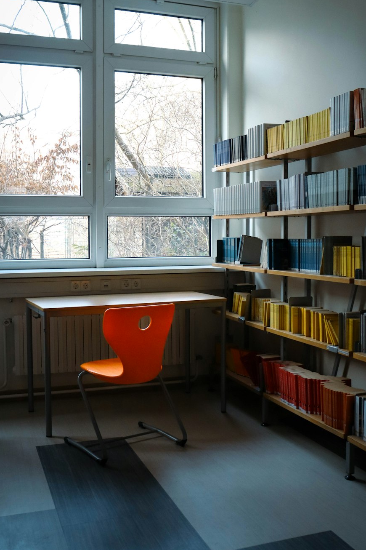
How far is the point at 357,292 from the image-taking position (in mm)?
3280

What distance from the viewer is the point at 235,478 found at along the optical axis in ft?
9.45

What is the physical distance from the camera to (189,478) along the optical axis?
289 cm

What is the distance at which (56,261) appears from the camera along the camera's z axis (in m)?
4.49

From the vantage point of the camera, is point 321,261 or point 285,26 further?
point 285,26

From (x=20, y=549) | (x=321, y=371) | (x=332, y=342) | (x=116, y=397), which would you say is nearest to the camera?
(x=20, y=549)

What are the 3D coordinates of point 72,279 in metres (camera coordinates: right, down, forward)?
(-0.85, 0.03, 4.27)

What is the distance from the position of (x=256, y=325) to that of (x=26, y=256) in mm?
1919

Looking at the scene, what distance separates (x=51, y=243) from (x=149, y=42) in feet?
6.23

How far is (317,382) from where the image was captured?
125 inches

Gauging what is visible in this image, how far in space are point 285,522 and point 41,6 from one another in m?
4.05

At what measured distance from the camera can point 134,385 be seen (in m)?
4.51

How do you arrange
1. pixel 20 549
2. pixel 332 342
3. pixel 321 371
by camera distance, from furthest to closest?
pixel 321 371 > pixel 332 342 > pixel 20 549

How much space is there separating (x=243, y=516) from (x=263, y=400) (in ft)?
4.08

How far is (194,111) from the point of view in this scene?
484 centimetres

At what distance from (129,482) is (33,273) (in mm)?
1886

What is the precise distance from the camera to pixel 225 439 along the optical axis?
344 centimetres

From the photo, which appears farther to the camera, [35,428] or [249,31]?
[249,31]

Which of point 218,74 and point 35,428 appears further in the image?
point 218,74

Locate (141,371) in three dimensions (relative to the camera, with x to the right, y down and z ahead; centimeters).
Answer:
(-23, 55, 318)

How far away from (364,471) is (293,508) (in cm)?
58

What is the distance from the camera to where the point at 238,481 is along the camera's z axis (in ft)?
9.31

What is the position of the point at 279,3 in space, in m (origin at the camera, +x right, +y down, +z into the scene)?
(0.71, -2.00, 4.00)
